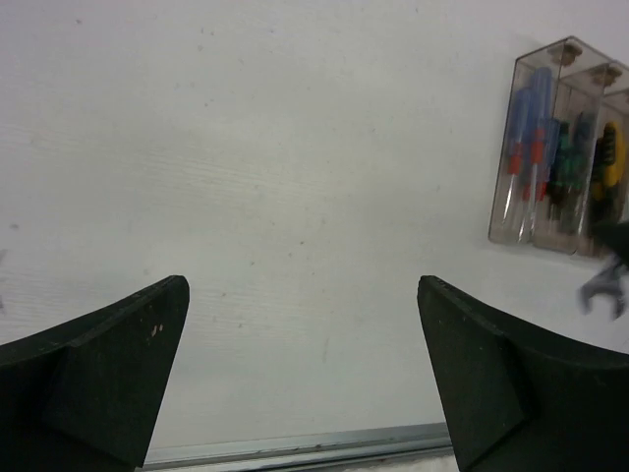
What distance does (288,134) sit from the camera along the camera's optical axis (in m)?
0.335

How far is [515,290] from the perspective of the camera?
0.469 metres

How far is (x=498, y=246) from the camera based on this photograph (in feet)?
1.481

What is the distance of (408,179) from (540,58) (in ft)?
0.749

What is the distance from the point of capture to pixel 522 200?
1.487ft

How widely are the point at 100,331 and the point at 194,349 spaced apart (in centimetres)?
23.8

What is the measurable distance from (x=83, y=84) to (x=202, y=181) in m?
0.105

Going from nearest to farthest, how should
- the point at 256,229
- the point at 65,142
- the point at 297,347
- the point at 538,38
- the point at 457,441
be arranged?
the point at 457,441
the point at 65,142
the point at 256,229
the point at 297,347
the point at 538,38

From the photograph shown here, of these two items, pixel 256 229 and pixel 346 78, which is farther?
pixel 346 78

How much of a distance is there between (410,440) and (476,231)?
0.245 m

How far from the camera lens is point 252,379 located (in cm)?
33.4

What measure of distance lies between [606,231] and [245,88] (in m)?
0.308

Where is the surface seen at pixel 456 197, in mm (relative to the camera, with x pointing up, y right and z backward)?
(43, 159, -419)

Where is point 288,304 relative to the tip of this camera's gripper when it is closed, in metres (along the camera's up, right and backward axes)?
(-0.045, -0.016, -0.195)

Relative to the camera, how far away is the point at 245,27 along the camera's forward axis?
0.315 m

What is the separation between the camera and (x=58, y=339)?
83 mm

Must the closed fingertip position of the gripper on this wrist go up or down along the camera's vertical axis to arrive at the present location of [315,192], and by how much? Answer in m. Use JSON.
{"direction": "up", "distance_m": 0.057}

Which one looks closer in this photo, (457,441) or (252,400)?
(457,441)

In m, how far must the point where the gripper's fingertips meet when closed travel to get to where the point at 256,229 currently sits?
0.185

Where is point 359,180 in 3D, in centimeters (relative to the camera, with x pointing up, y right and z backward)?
(5.4, 4.5, -36.7)

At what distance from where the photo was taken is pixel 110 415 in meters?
0.094

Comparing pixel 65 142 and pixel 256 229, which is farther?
pixel 256 229

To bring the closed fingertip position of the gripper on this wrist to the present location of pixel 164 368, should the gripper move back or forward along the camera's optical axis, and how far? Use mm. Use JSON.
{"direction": "back", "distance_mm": 23}

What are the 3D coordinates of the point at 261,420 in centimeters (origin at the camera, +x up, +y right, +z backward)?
(-16.6, -4.6, -33.9)

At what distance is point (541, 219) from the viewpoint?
18.50 inches

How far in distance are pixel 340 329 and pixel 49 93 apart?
0.986ft

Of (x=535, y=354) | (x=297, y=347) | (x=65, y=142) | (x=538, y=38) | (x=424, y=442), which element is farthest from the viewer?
(x=538, y=38)
